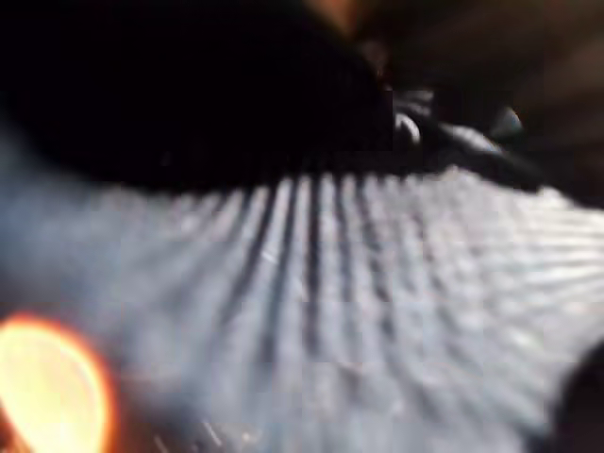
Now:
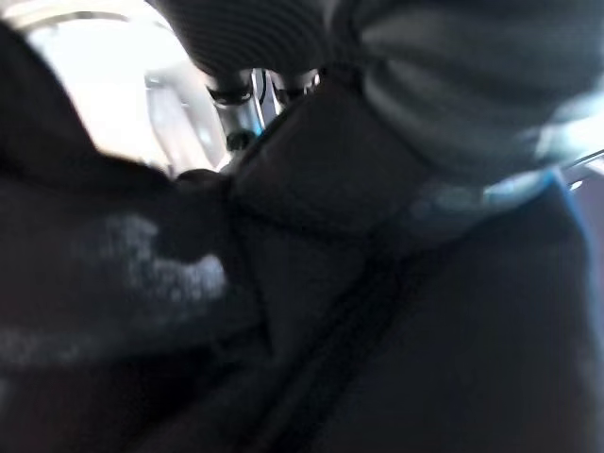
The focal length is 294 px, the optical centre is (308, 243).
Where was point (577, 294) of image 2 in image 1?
out of view
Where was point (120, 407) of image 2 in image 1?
out of view
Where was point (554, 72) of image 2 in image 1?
out of view
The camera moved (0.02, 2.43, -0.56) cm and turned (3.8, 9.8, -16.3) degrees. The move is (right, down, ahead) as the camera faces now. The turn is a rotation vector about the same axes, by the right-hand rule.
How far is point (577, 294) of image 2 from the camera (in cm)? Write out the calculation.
Same point in image 1: out of view, so can't triangulate
Depth by eye ≈ 6.9 cm
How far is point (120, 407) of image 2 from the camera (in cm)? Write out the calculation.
Same point in image 1: out of view, so can't triangulate
Depth by eye ≈ 6.3 cm
